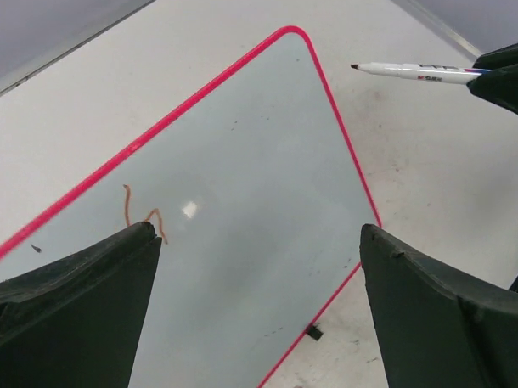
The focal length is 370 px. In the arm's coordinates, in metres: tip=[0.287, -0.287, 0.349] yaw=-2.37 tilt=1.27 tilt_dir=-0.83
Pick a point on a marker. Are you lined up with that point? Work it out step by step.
Marker: at (447, 74)
Spot straight below the gripper: (242, 292)
Gap right in the picture ≈ 0.121 m
Gap up in the picture ≈ 0.116 m
Picture right, in the arm's axes = (cos(yaw), sin(yaw)) = (cos(-2.37), sin(-2.37)) = (-0.717, -0.697)
Picture up, in the arm's axes = (-sin(yaw), cos(yaw)) = (0.697, -0.717)
Move = gap right × picture right + gap up × picture up = 0.121 × (-0.717, -0.697) + 0.116 × (0.697, -0.717) = (-0.006, -0.168) m
Target = tip + move = (0.287, -0.287) + (-0.006, -0.168) = (0.281, -0.455) m
Distance to move = √((-0.006)² + (-0.168)²) = 0.168 m
Lined up (within 0.02 m)? 0.168 ≥ 0.02, so no
